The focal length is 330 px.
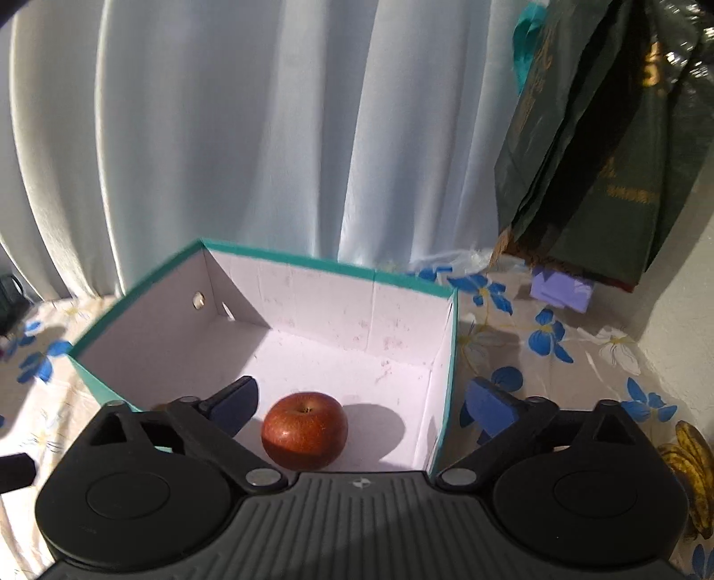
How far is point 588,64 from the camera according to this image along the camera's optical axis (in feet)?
0.517

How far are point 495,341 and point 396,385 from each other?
0.483 feet

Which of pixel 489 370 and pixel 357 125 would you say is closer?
pixel 489 370

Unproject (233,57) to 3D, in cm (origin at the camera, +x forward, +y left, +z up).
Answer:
(29.4, 15.1, 28.7)

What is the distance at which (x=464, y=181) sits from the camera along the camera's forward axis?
46.0cm

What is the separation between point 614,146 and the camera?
0.206 metres

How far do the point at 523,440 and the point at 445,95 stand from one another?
0.426 metres

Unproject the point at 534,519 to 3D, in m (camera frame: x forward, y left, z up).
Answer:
(0.040, -0.029, -0.036)

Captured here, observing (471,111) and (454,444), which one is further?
(471,111)

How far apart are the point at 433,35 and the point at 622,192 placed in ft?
0.942

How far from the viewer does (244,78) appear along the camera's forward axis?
317mm

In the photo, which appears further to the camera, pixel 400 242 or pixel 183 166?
pixel 400 242

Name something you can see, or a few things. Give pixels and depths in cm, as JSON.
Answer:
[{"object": "teal box", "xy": [147, 338], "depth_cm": 29.2}, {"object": "apple", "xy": [304, 428], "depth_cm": 21.3}]

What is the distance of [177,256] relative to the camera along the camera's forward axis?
0.318 meters

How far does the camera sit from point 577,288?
32.6cm

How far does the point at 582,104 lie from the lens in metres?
0.179

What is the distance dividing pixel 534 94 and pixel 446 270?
310mm

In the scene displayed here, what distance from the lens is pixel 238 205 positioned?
0.422 m
